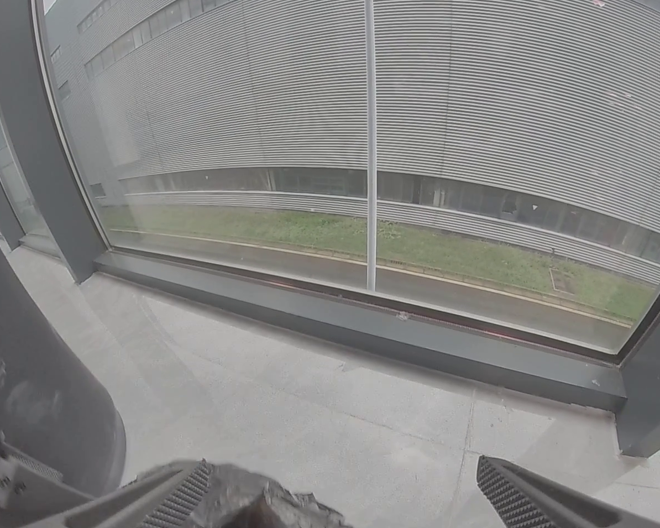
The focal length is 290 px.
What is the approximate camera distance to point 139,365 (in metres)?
0.474

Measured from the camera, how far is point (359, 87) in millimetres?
365

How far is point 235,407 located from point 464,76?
552 mm

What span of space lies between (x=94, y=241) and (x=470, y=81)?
3.457 ft

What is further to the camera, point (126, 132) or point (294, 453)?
point (126, 132)

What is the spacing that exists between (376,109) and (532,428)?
19.64 inches

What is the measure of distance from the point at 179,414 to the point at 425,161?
52.8 cm

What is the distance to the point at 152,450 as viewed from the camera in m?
0.330

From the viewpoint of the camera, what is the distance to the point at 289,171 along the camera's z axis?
471 millimetres

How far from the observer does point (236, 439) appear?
0.348m

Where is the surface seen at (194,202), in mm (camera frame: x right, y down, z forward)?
(-289, -140, 591)

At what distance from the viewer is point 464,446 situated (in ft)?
1.021

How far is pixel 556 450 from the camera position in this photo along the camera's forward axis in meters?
0.277

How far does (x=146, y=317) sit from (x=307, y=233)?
1.407 ft

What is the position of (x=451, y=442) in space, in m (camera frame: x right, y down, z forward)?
(0.167, 0.234, 0.319)

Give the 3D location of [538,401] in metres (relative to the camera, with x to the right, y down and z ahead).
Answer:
(0.327, 0.200, 0.346)

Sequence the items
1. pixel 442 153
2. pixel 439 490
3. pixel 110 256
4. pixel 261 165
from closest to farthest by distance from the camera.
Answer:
pixel 439 490
pixel 442 153
pixel 261 165
pixel 110 256

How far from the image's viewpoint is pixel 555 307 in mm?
375

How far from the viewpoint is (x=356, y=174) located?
1.406 ft

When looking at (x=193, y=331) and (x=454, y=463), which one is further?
(x=193, y=331)

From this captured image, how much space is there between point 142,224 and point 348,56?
65.4 centimetres

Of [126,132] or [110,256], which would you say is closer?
[126,132]

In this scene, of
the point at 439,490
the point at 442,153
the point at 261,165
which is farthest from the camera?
the point at 261,165
